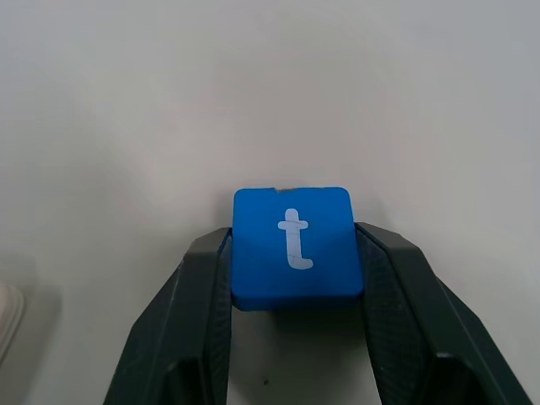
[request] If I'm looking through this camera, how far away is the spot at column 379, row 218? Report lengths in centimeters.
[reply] 11.1 centimetres
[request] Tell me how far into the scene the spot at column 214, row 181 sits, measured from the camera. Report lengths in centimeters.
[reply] 11.5 centimetres
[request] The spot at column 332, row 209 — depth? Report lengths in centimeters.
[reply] 9.8 centimetres
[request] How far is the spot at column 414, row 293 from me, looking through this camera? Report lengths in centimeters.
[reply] 6.5 centimetres
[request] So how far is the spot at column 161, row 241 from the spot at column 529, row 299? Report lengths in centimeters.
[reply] 10.1 centimetres
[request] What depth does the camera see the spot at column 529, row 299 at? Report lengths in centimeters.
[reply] 9.8 centimetres
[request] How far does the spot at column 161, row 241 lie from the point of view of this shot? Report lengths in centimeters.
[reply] 10.6 centimetres
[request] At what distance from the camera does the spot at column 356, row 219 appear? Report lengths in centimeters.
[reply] 11.2 centimetres
